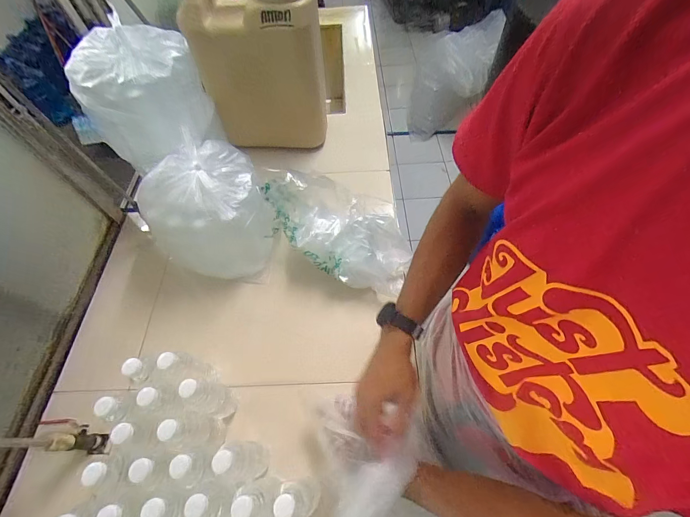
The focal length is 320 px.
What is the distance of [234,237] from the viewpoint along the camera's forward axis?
0.719m

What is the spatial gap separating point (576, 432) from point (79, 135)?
2.944 meters

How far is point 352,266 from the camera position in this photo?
70.9cm

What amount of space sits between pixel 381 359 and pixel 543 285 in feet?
0.873

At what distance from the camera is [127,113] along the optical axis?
65.4 centimetres

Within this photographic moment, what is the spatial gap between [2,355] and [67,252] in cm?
23.9

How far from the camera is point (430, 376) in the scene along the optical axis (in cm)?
55.3

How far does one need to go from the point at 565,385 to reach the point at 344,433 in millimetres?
355

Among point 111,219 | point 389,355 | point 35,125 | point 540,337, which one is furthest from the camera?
point 111,219

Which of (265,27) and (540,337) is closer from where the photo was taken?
(540,337)

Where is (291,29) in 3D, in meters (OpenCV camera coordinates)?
(-0.130, -0.559, 0.780)

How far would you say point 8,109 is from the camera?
0.613m

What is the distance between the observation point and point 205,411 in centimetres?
56.0

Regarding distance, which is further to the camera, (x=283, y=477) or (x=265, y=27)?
(x=265, y=27)

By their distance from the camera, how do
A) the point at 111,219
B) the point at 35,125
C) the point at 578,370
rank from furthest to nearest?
the point at 111,219
the point at 35,125
the point at 578,370

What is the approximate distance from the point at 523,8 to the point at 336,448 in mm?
2204

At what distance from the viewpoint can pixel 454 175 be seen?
7.279 feet

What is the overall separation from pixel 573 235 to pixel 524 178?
5.8cm

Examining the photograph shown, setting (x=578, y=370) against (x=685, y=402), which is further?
(x=578, y=370)

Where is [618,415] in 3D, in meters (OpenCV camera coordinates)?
(0.186, 0.106, 0.218)

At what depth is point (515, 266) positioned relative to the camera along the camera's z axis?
0.880 ft

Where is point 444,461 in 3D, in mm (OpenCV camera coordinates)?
(166, 340, 537)

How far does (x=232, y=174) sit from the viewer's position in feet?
2.325
